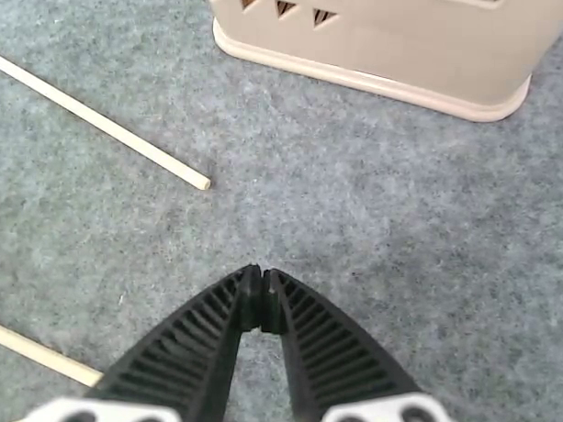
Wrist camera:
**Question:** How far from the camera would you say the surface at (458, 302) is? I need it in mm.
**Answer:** 150 millimeters

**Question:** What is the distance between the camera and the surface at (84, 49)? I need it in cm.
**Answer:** 21.3 centimeters

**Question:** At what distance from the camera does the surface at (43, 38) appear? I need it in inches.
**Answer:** 8.6 inches

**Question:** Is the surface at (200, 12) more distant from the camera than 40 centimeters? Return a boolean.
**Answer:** false

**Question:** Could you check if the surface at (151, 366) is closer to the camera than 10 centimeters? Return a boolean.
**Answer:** true

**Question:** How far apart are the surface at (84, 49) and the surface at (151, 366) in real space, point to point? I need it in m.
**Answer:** 0.186 meters

